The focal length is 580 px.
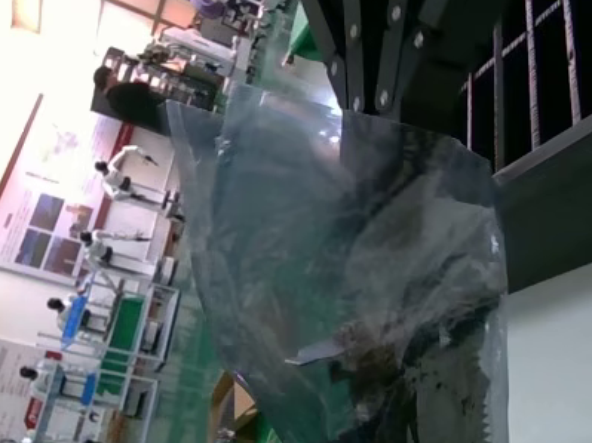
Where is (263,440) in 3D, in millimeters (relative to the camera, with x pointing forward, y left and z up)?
(1147, 65, -440)

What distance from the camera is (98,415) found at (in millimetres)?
6592

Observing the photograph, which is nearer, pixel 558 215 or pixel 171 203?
pixel 558 215

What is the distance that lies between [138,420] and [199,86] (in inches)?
159.10

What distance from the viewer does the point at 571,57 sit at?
16.91 inches

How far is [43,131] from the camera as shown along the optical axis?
27.813 feet

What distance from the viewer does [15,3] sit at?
8.743 m

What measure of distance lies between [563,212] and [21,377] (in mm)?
7850

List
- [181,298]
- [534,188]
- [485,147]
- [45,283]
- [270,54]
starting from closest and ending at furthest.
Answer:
[534,188], [485,147], [270,54], [181,298], [45,283]

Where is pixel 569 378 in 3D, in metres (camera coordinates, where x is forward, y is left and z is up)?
(0.493, -0.237, -0.136)

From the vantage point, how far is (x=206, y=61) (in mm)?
6776

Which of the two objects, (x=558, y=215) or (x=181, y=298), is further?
(x=181, y=298)

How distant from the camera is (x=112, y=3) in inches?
343.04

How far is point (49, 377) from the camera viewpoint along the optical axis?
6.400 meters

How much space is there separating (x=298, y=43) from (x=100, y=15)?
7887mm

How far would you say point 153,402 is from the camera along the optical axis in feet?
21.219

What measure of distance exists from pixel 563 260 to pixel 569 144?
0.176 metres
